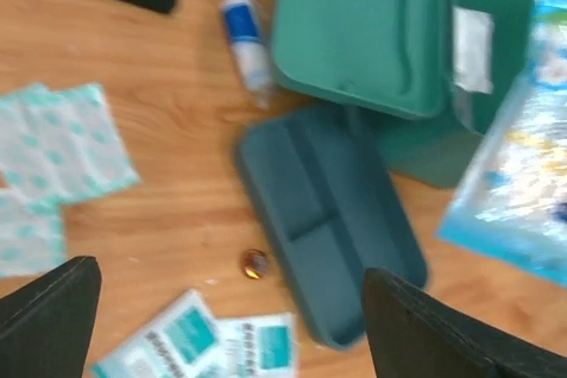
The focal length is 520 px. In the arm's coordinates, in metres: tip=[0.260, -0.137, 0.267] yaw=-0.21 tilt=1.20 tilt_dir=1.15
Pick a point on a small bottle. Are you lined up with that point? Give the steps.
Small bottle: at (251, 54)
Going straight down, the gripper lands at: (62, 317)
Gap right in the picture ≈ 0.138 m
Gap up in the picture ≈ 0.243 m
Picture right, in the arm's axes = (cos(yaw), sin(yaw)) = (cos(-0.21), sin(-0.21)) = (0.978, -0.208)
Picture up, in the arm's axes = (-sin(yaw), cos(yaw)) = (0.208, 0.978)
Move = gap right * picture right + gap up * picture up = 0.138 * (0.978, -0.208) + 0.243 * (0.208, 0.978) = (0.186, 0.209) m
Target = tip + move = (0.260, -0.137) + (0.186, 0.209) = (0.446, 0.072) m
Length of the move = sqrt(0.186^2 + 0.209^2) = 0.280 m
Lined up (within 0.02 m)? 0.280 >= 0.02, so no
